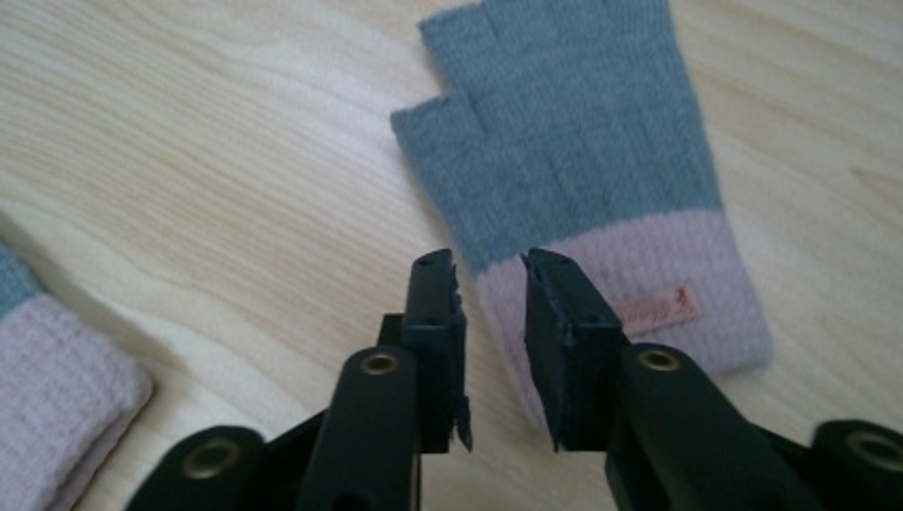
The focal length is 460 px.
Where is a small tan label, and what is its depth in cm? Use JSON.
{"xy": [669, 307], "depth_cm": 13.9}
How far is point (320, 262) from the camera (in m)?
0.161
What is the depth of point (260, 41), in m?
0.184
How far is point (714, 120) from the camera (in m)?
0.168
